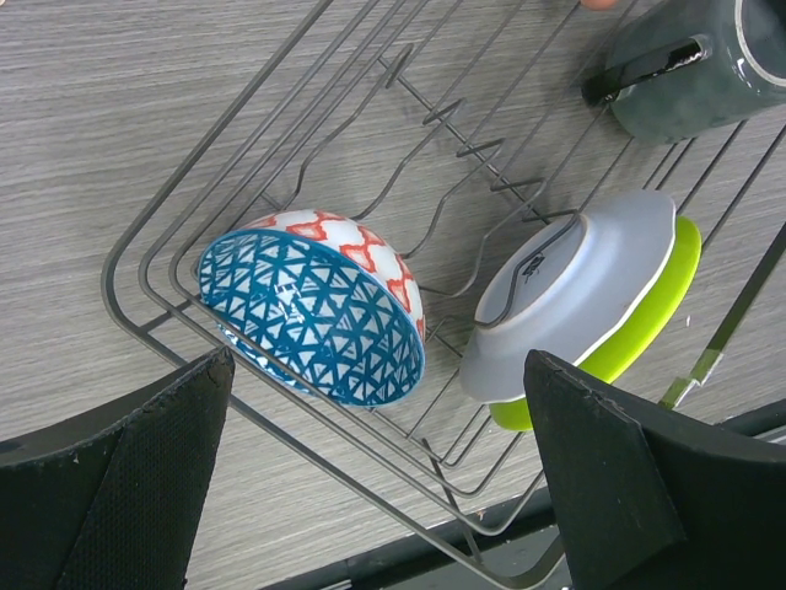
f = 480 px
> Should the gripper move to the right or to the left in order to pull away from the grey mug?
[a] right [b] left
b
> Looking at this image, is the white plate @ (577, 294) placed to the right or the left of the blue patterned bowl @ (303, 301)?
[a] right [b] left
a
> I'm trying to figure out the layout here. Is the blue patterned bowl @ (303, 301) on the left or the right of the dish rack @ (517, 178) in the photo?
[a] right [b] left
b
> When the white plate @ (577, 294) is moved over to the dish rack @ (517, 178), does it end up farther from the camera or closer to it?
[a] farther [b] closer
a
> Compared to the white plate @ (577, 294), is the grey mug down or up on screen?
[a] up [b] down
a
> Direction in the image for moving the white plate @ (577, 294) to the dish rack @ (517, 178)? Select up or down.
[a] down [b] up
b
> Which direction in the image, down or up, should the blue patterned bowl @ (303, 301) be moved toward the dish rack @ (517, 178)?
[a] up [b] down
a
